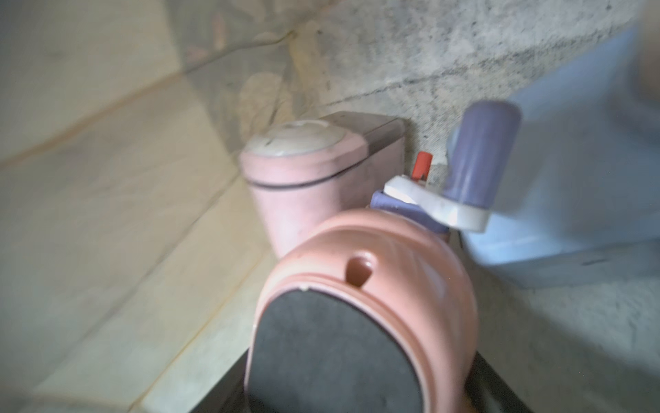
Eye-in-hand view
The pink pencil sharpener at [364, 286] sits 2.3 inches from the camera.
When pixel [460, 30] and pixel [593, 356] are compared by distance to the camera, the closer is pixel [593, 356].
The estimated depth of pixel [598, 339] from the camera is 3.4 inches.
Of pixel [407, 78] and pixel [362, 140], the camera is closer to pixel [362, 140].
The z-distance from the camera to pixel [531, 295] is 4.1 inches.
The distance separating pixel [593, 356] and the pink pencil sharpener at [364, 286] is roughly 3.9 inches.
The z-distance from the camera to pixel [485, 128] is 2.1 inches.
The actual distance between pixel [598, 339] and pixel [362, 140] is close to 4.8 inches.
